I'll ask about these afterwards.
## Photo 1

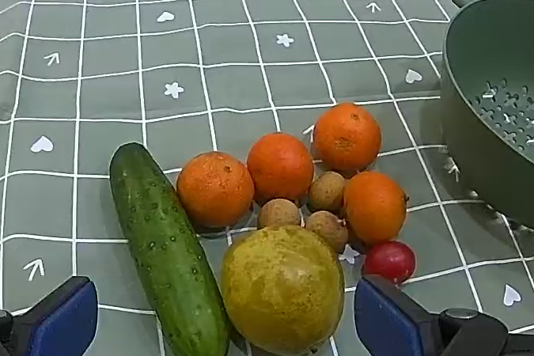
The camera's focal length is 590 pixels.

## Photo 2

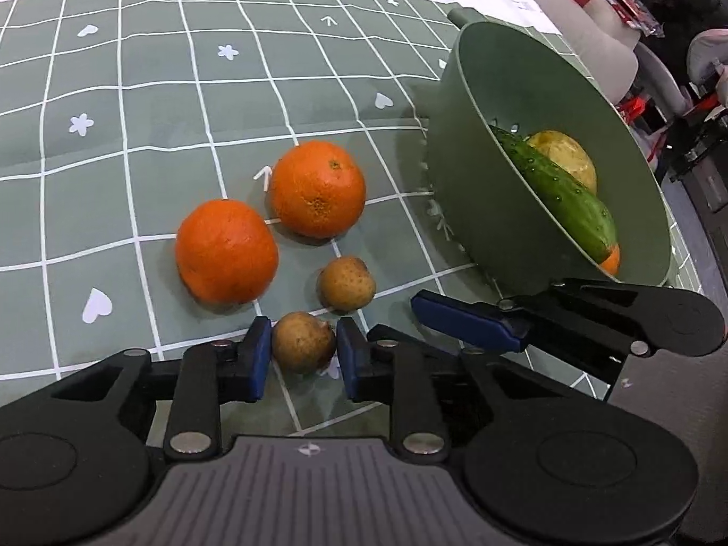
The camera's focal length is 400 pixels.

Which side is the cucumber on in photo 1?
left
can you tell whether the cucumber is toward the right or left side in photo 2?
right
